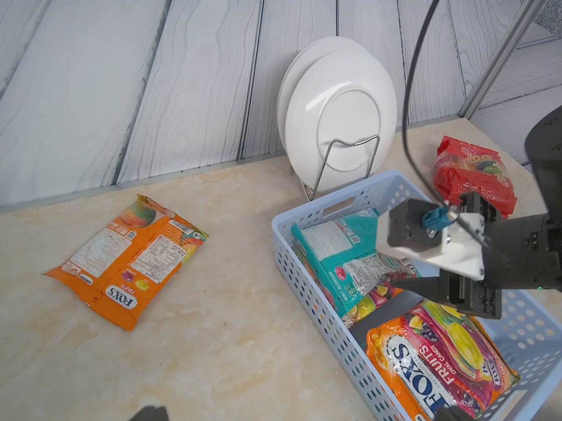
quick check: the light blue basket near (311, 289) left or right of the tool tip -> Right for the light blue basket near (311, 289).
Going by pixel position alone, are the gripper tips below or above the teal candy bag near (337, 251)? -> The gripper tips appear below the teal candy bag near (337, 251) in the image.
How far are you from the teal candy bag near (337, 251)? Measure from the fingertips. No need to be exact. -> Estimated at 12 in.
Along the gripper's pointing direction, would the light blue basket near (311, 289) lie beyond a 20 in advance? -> no
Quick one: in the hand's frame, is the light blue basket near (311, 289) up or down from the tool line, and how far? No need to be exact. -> It's 4 in down.
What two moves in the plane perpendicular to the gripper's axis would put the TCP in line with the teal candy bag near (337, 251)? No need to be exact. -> Move the gripper 2 in right and 3 in down.
